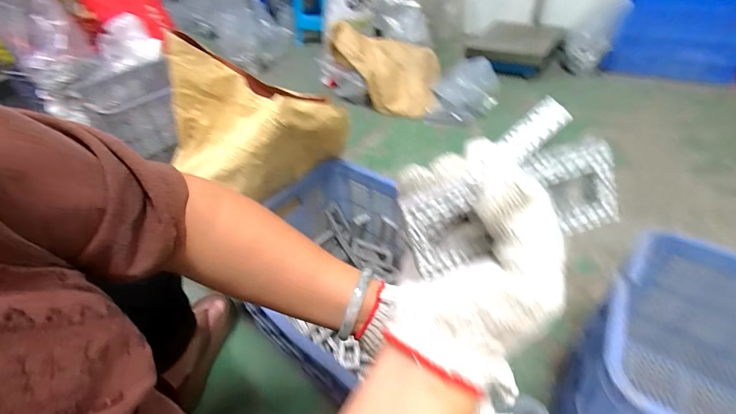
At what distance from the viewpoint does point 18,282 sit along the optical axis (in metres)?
0.165

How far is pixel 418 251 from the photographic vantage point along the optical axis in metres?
0.179

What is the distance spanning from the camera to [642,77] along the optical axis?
4.874 ft

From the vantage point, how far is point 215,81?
65.2cm

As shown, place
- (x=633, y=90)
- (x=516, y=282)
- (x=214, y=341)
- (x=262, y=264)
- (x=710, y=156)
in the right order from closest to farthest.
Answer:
1. (x=516, y=282)
2. (x=262, y=264)
3. (x=214, y=341)
4. (x=710, y=156)
5. (x=633, y=90)

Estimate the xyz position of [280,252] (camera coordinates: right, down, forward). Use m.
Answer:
(-0.075, 0.039, 0.286)

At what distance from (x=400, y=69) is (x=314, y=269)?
4.249 ft

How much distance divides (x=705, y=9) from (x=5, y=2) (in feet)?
8.937

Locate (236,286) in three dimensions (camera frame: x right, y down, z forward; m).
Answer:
(-0.112, 0.068, 0.285)

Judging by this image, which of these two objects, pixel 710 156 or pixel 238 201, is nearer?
pixel 238 201

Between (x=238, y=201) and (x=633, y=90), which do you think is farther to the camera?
(x=633, y=90)

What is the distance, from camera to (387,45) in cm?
143.2

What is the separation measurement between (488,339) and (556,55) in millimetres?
1899

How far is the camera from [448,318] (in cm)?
16.6

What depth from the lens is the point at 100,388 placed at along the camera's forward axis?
0.183m

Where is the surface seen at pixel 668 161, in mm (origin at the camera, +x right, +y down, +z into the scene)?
(995, -149, 1103)

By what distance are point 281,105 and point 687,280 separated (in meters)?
0.753

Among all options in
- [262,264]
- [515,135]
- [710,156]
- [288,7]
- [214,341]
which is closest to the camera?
[515,135]

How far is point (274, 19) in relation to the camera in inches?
95.47

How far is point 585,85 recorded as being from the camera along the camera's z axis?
61.16 inches

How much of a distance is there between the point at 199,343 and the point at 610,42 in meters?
1.952

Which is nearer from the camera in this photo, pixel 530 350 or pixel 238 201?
pixel 238 201

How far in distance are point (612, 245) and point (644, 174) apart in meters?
0.401
